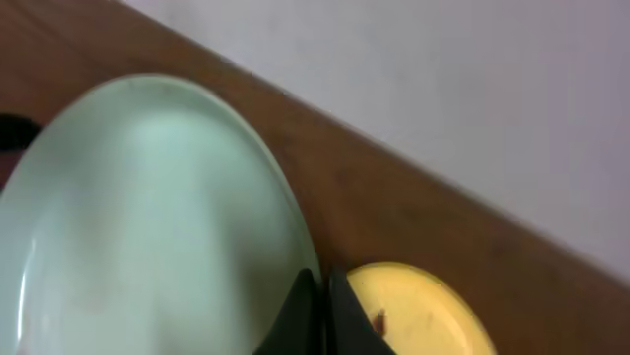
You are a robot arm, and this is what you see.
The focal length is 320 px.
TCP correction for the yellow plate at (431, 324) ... 108 mm to the right, 172 mm down
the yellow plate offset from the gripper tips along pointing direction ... 136 mm
